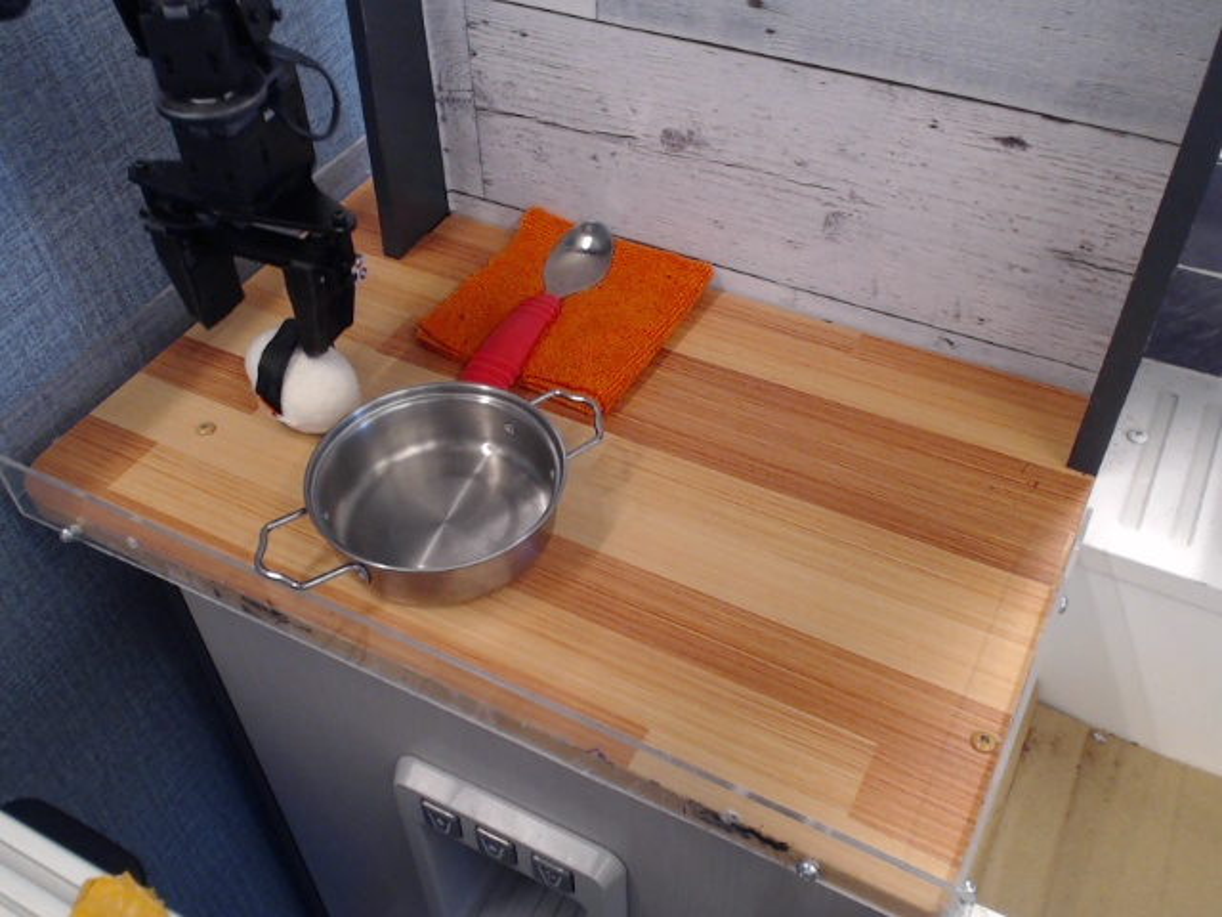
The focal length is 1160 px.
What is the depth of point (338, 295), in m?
0.483
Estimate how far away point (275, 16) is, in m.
0.427
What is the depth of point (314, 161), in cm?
46.7
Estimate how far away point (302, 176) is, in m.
0.459
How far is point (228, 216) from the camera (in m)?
0.442
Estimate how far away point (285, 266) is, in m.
0.448
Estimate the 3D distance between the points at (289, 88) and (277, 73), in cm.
1.0
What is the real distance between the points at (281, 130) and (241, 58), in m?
0.036
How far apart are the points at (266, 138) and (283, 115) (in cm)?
1.3
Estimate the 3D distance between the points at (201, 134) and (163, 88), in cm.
2.0
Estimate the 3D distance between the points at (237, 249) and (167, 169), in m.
0.042
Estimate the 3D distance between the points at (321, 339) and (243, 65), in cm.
10.9
